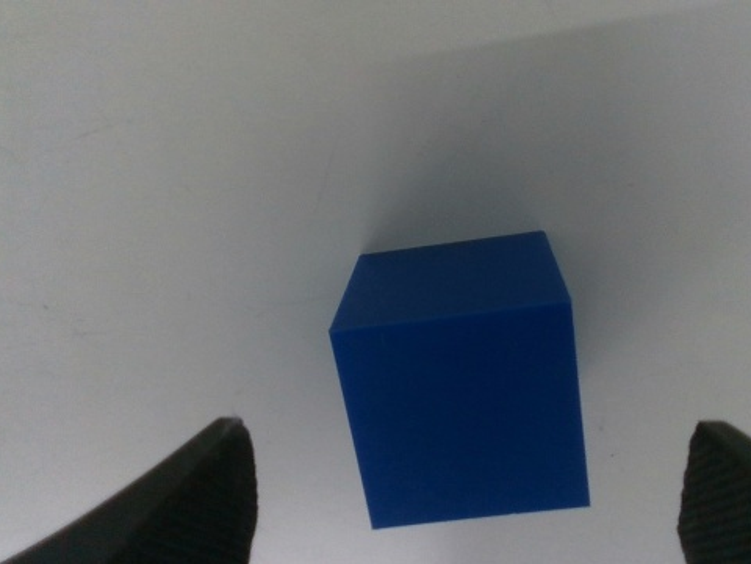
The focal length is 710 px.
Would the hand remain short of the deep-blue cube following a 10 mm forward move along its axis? Yes.
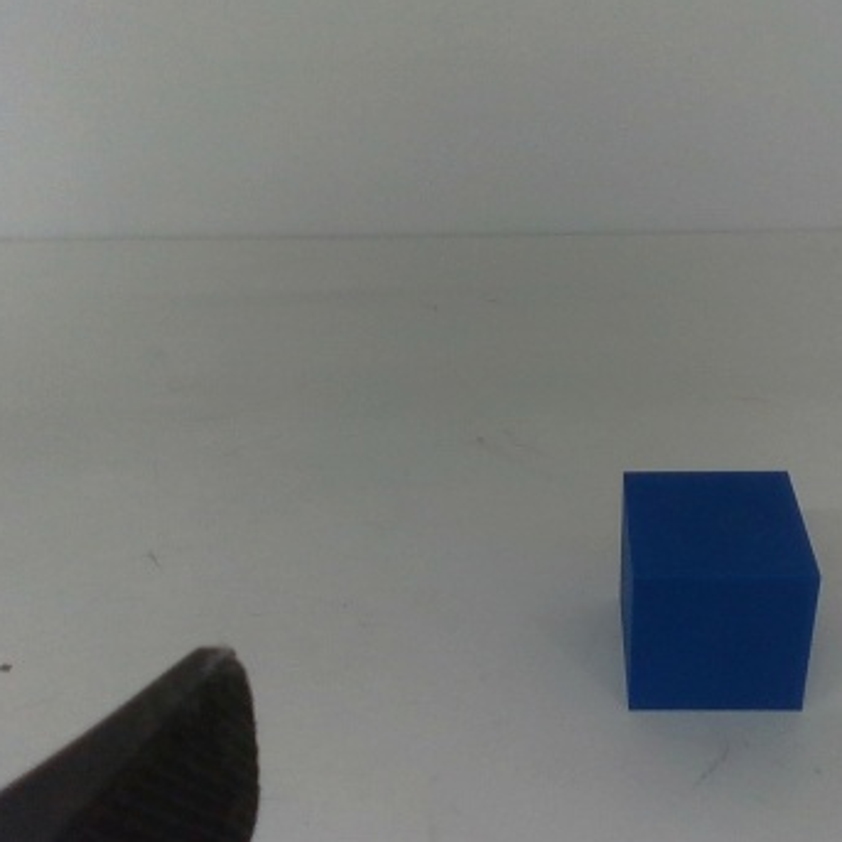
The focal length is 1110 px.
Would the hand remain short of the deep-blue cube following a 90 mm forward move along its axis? Yes.
